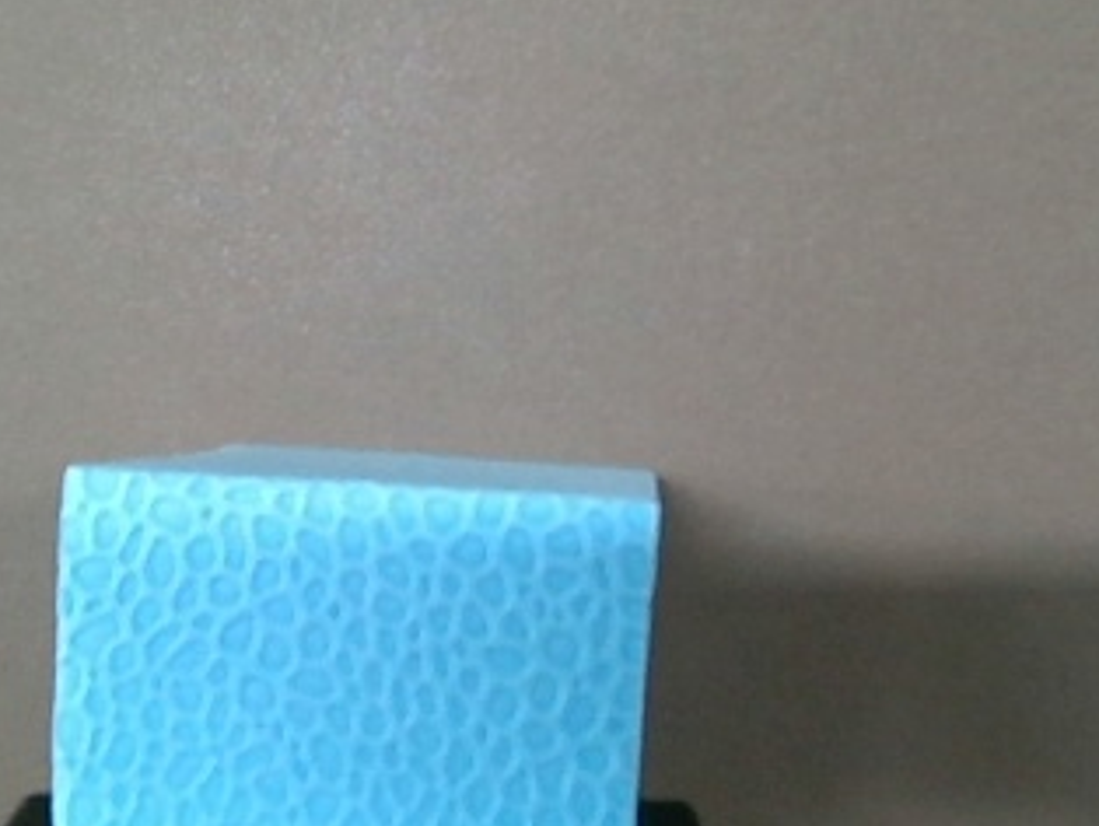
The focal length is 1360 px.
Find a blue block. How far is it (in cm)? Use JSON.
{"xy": [351, 715], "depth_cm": 13.5}
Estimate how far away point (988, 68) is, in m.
0.185
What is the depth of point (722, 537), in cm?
18.9
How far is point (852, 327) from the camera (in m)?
0.187
